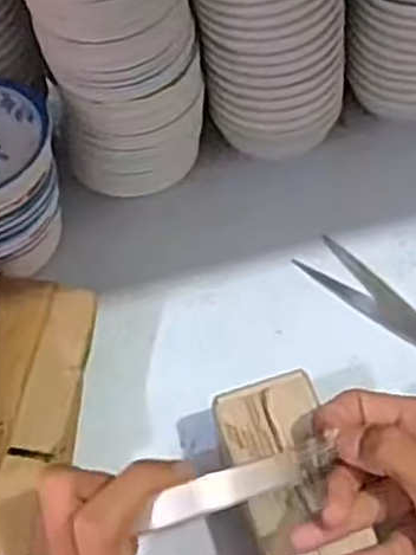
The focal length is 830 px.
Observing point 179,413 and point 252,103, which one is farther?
point 252,103

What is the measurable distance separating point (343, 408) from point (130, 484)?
0.13 m

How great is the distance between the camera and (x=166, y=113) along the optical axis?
501 mm

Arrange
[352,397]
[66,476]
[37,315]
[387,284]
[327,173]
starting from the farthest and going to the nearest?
1. [327,173]
2. [387,284]
3. [37,315]
4. [352,397]
5. [66,476]

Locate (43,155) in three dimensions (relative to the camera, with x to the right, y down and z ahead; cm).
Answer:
(-9.4, -6.9, 46.6)

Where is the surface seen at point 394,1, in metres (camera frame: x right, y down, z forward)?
(0.113, -0.167, 0.496)

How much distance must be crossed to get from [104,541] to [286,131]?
0.32 meters

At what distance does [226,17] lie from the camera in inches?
18.53

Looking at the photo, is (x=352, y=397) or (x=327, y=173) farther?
(x=327, y=173)

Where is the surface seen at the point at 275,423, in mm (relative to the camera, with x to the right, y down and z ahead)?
(32, 69, 406)

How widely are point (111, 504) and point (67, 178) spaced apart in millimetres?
295

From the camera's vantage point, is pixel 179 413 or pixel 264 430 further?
pixel 179 413

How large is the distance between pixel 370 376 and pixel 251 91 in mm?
187

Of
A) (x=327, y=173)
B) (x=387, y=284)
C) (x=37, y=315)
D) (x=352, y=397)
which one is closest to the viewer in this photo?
(x=352, y=397)

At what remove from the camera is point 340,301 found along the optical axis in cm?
50.3

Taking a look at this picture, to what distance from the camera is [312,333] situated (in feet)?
1.62

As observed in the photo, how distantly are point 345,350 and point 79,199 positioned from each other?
0.651ft

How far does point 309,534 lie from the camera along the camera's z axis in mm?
348

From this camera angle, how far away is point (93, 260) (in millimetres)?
556

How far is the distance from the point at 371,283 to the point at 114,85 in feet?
0.64

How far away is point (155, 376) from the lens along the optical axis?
47.9cm

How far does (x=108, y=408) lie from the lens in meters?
0.46

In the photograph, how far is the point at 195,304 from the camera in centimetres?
50.6
